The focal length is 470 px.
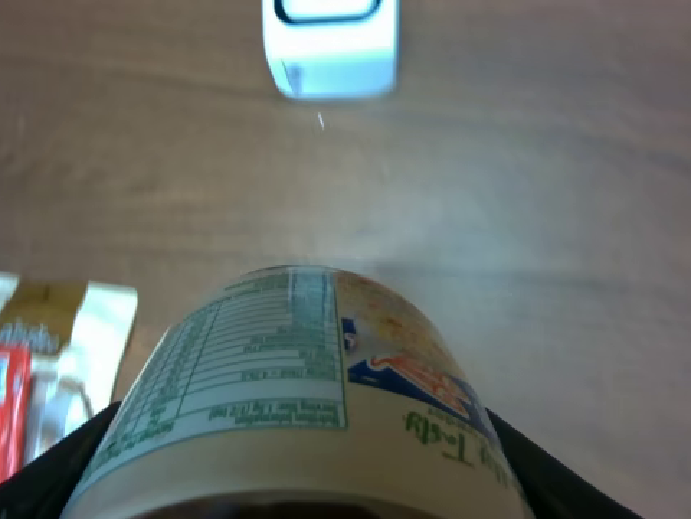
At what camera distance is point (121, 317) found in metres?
0.357

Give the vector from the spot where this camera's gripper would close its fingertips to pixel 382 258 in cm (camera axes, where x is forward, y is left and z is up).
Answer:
(25.3, -3.5, 3.5)

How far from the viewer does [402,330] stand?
0.280 feet

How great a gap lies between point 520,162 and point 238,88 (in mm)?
224

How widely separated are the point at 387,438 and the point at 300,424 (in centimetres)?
1.1

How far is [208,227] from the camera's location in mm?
363

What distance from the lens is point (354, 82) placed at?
1.120 ft

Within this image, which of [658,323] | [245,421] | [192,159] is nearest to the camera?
[245,421]

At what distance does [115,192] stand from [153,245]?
58 millimetres

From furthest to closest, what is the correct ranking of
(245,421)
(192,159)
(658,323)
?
(192,159)
(658,323)
(245,421)

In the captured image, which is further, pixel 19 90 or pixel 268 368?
pixel 19 90

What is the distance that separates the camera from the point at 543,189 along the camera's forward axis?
341 millimetres

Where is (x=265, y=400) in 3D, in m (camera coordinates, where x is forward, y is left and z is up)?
(0.064, 0.011, -0.019)

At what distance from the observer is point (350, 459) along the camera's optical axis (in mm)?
57

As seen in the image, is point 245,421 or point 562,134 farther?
point 562,134

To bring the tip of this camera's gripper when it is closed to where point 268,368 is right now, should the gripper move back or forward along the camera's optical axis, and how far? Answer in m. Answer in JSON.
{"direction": "back", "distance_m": 0.025}

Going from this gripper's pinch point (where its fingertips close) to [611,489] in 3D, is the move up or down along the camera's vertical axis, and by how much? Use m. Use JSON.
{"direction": "down", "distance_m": 0.116}

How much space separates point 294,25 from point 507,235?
20.4 centimetres

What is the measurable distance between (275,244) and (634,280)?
0.250 m

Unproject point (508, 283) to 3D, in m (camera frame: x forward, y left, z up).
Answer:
(0.338, -0.113, -0.017)

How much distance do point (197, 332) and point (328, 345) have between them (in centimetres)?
2.5

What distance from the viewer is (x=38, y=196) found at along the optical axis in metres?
0.381

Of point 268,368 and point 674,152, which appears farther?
point 674,152

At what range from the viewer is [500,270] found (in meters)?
0.339

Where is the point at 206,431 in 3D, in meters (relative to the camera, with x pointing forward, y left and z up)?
(0.060, 0.018, -0.023)

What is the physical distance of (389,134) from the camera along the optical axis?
356 millimetres

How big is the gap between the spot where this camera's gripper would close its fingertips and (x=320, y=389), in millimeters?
34
